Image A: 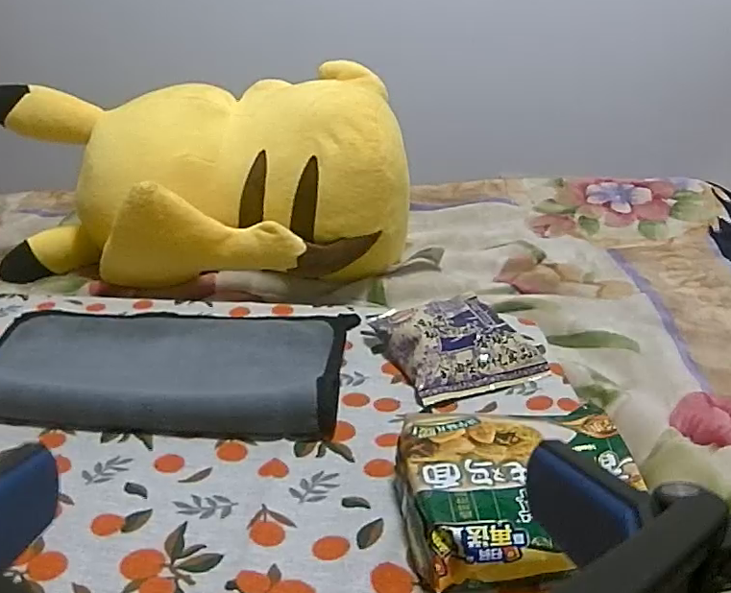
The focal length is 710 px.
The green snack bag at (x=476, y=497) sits thirty-six centimetres from the camera.
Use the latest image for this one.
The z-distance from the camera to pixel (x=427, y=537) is thirty-four centimetres.
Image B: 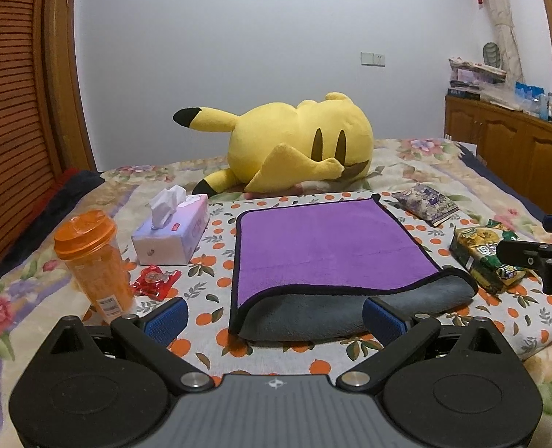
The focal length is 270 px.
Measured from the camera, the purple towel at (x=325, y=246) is forty-one centimetres away.
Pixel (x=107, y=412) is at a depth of four centimetres.
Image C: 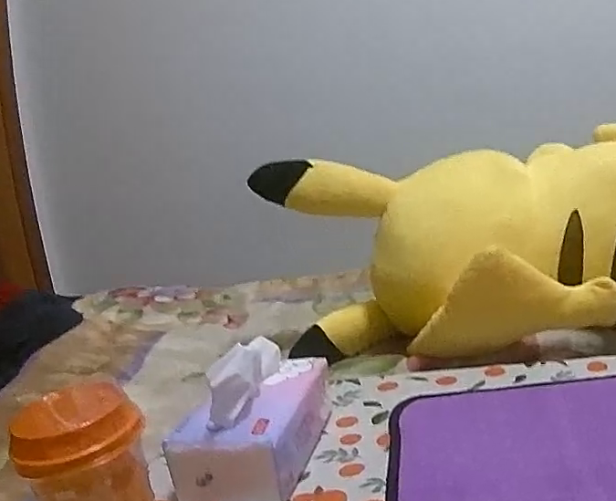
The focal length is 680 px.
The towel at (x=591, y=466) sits forty-three centimetres from the camera.
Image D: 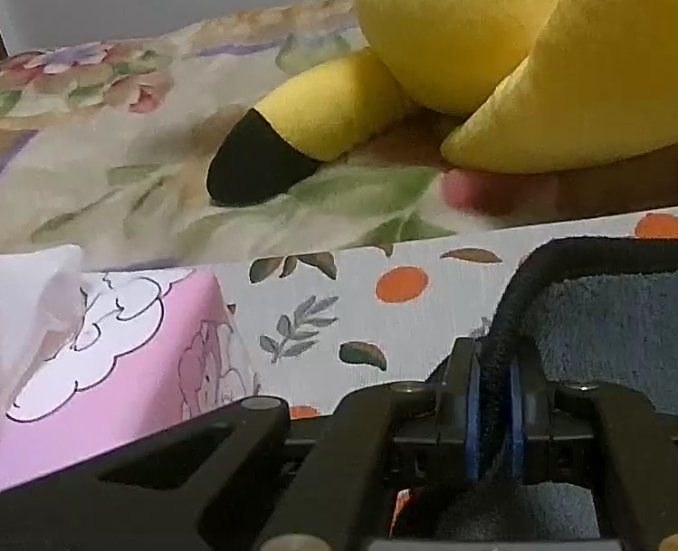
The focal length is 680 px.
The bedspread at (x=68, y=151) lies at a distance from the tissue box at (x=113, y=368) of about thirty-seven centimetres.
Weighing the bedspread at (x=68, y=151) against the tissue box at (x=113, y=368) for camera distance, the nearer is the tissue box.
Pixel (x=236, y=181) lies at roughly thirty-eight centimetres from the camera.
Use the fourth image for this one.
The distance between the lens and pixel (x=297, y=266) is twenty-nine centimetres.
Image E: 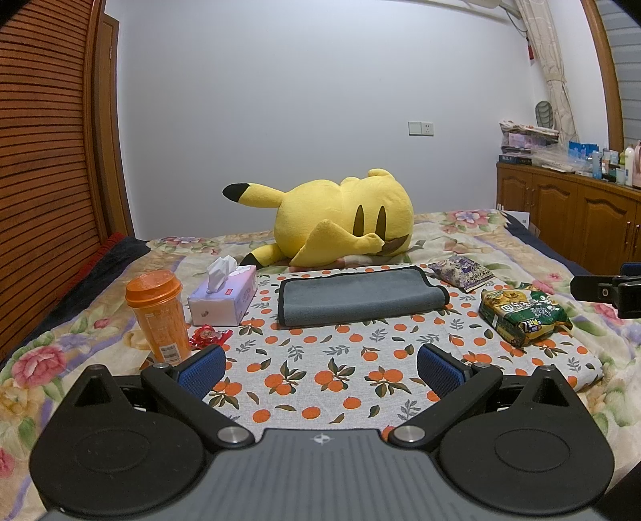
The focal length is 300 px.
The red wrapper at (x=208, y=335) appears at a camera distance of forty-four centimetres.
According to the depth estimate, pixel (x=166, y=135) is one hundred fifty-three centimetres from the camera.
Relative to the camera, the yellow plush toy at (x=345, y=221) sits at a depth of seventy-five centimetres.
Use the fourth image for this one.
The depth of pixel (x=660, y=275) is sixteen centimetres.
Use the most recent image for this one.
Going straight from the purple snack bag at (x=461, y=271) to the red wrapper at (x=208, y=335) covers fifty centimetres.
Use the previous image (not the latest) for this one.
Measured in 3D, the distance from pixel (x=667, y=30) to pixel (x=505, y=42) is eight centimetres.
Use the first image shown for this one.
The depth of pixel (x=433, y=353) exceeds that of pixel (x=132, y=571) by twenty centimetres.
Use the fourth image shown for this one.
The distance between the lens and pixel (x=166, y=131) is forty-nine centimetres.
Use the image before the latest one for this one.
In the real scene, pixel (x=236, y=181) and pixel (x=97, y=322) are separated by twenty centimetres, point to point.
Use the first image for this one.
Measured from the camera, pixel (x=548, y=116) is one hundred seventy-four centimetres away.
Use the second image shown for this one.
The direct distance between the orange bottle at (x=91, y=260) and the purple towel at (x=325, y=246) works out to thirty-two centimetres.
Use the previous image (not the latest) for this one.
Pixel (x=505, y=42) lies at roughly twenty-eight centimetres from the camera.
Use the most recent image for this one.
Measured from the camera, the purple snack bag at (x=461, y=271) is fifty-seven centimetres away.
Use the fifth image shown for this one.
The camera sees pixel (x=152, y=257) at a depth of eighty-two centimetres.
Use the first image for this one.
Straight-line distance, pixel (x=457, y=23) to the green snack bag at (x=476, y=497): one hundred fifty-three centimetres.
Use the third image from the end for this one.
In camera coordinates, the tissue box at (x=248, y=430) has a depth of forty-seven centimetres.
